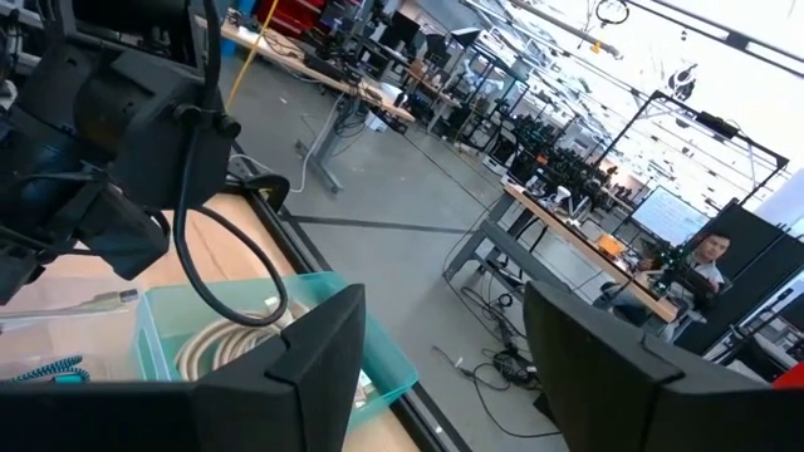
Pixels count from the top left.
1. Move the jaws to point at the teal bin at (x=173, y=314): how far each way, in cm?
Left: 24.6 cm and down: 17.1 cm.
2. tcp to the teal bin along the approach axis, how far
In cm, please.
26.0 cm.
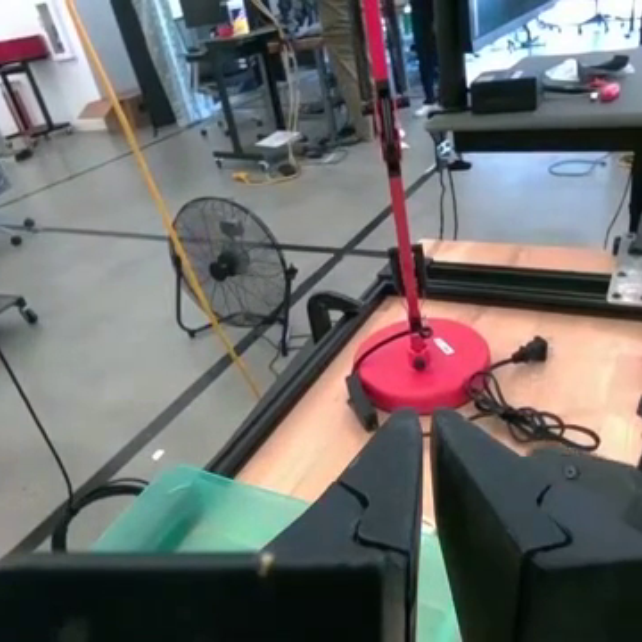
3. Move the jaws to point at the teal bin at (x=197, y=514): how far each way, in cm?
Left: 15.1 cm and down: 25.1 cm.
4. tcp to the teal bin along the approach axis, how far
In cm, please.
29.5 cm.
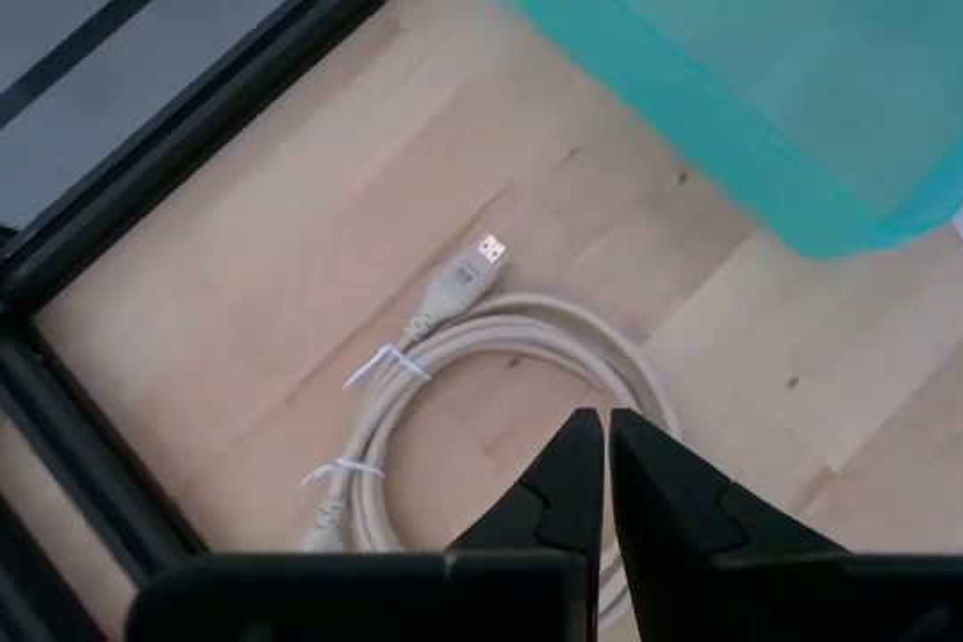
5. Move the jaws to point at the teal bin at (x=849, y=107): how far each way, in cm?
Right: 12.6 cm and up: 6.0 cm.
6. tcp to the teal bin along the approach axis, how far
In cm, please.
18.1 cm.
